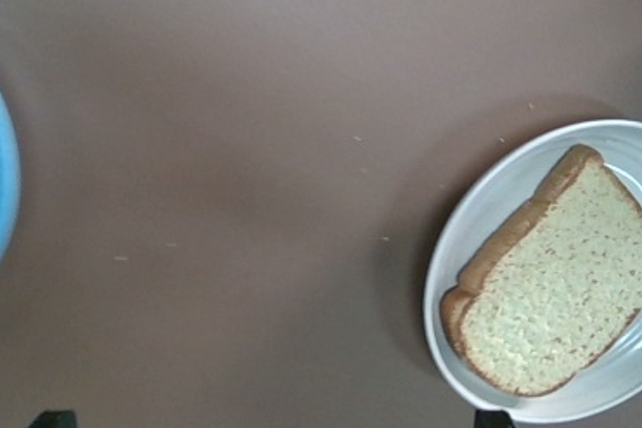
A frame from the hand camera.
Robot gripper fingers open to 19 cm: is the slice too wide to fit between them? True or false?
False
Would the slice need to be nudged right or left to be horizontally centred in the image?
left
